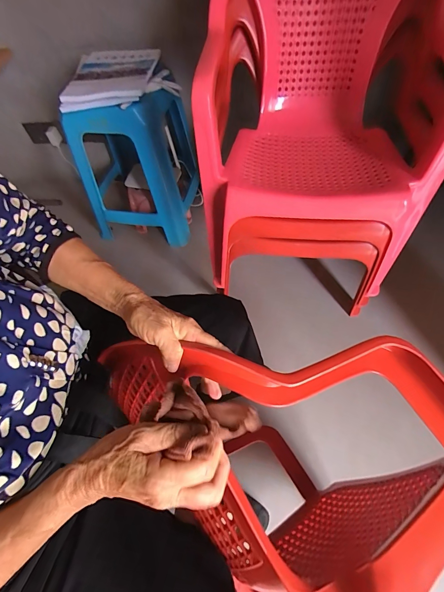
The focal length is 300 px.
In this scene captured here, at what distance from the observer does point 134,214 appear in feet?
3.50

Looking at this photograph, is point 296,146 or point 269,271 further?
point 269,271

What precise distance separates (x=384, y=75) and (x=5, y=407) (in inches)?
41.43

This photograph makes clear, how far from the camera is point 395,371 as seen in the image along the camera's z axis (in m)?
0.39

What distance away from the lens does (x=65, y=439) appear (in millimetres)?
350

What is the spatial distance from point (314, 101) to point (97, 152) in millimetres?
952

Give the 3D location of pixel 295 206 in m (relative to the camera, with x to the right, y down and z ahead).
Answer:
(0.145, -0.176, 0.596)

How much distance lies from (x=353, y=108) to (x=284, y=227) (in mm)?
324

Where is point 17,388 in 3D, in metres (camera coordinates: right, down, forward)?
(-0.163, 0.074, 0.242)

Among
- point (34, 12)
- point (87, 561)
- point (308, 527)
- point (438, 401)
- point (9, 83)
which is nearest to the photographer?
point (87, 561)

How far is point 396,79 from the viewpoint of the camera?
0.79m

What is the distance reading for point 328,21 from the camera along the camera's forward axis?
24.70 inches

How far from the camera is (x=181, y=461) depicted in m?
0.25

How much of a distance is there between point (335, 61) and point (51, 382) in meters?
0.83

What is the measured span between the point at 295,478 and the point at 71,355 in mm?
558

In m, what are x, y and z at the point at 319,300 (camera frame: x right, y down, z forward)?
(0.326, 0.014, 1.020)

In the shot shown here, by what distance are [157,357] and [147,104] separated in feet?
2.60

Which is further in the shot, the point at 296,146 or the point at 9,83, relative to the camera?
the point at 9,83

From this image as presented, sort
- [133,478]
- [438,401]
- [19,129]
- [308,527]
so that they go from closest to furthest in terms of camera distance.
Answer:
[133,478] → [438,401] → [308,527] → [19,129]

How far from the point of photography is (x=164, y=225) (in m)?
1.07

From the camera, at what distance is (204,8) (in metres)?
0.98

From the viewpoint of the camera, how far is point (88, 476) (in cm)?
24.9

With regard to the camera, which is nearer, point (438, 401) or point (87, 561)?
point (87, 561)
